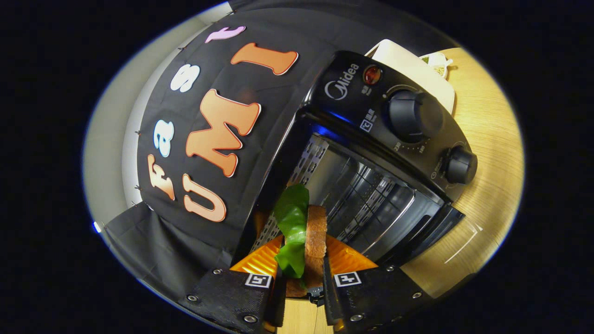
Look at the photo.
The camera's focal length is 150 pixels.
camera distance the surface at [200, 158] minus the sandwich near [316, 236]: 45.1 centimetres
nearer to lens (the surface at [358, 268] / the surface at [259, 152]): the surface at [358, 268]
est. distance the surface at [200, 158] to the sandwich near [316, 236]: 65.4 centimetres
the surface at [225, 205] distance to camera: 62.3 centimetres
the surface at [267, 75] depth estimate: 43.7 centimetres
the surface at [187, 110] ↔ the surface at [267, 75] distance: 40.7 centimetres
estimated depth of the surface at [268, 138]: 51.5 centimetres
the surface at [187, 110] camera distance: 48.8 centimetres
